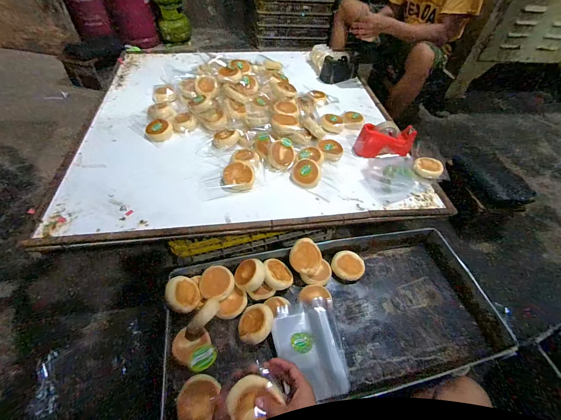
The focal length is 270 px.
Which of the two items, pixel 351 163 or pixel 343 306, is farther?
pixel 351 163

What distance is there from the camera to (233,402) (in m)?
0.372

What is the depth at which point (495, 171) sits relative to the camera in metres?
1.083

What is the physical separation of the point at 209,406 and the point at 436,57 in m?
1.477

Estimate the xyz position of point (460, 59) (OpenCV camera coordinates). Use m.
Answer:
(1.055, -0.883, 1.568)

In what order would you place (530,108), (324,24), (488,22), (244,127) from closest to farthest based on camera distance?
(244,127) → (488,22) → (530,108) → (324,24)

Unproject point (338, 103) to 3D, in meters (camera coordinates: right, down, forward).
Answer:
(0.265, -0.490, 1.224)

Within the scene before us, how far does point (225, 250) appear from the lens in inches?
36.29

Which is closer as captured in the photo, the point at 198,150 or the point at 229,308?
the point at 229,308

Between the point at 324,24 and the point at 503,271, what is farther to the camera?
the point at 324,24

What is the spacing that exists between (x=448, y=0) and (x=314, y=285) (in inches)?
53.59

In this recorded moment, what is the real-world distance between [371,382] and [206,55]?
1570 mm

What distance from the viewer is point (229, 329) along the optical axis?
70.4cm

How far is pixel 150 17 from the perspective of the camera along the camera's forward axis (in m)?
2.130

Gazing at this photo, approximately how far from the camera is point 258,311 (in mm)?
678

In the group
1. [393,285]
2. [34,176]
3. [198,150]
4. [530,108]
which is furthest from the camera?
[530,108]

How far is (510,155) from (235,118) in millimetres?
1555

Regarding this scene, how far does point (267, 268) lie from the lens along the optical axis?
740 millimetres

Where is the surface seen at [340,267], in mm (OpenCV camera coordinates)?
(177, 171, 800)

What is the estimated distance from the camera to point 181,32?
7.456ft

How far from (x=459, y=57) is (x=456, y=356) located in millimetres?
1656

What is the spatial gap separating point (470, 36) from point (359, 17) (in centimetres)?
78.1

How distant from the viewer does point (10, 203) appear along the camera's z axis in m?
1.223
